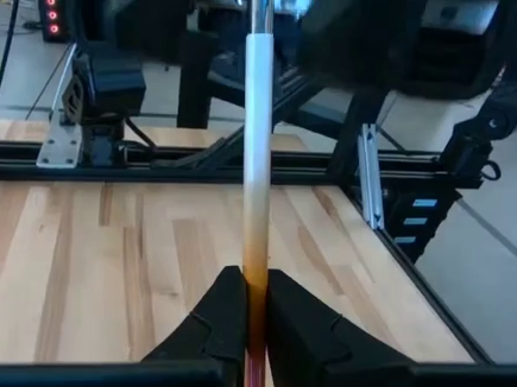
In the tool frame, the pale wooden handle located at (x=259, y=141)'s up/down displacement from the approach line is four centimetres up.
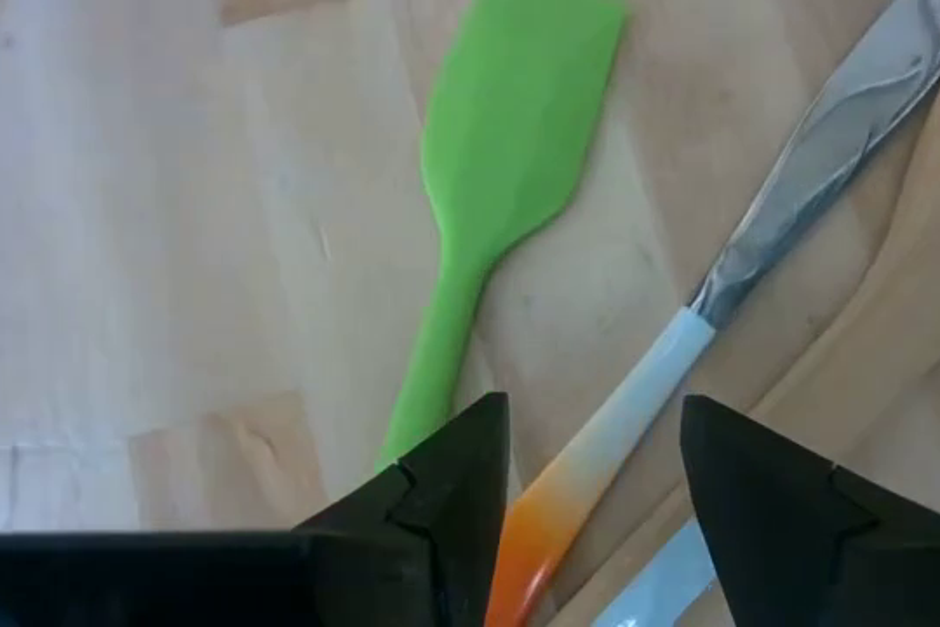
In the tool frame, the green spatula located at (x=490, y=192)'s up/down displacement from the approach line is four centimetres up.
